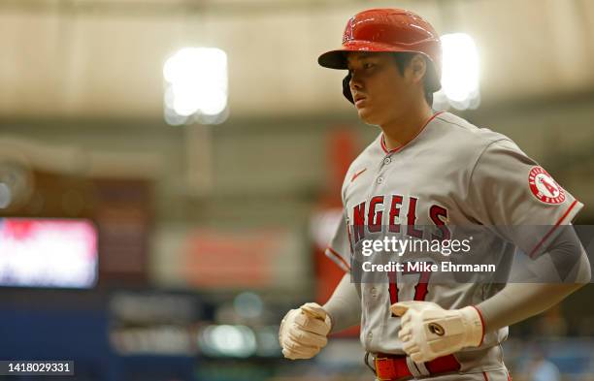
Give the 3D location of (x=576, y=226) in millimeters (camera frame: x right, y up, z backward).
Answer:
(850, -109, -5156)

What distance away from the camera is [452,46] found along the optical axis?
41.5 m

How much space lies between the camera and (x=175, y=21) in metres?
45.5

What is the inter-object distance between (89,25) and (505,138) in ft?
134

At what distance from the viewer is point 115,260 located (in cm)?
1925

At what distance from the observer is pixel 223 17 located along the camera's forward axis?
1788 inches

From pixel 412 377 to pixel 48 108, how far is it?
40.9 metres

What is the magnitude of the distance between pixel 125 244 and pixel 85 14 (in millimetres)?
25829

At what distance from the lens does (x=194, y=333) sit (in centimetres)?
1927

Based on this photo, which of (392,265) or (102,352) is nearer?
(392,265)

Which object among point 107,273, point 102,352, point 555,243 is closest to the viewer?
point 555,243

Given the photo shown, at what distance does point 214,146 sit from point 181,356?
2976 centimetres

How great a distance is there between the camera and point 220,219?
153ft

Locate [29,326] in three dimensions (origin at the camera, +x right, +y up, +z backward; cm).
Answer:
(-169, -86, -1070)

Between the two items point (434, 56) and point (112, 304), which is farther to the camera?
point (112, 304)

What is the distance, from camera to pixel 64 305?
11.9m

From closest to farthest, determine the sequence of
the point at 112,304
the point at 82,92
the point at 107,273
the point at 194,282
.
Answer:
the point at 112,304, the point at 107,273, the point at 194,282, the point at 82,92

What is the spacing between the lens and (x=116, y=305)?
16.2 m

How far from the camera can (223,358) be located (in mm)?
24000

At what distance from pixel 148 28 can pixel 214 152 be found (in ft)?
12.5

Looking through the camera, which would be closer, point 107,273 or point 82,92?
point 107,273

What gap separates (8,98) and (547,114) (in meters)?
14.0

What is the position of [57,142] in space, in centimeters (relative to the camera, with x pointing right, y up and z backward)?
(-639, 130, -4516)
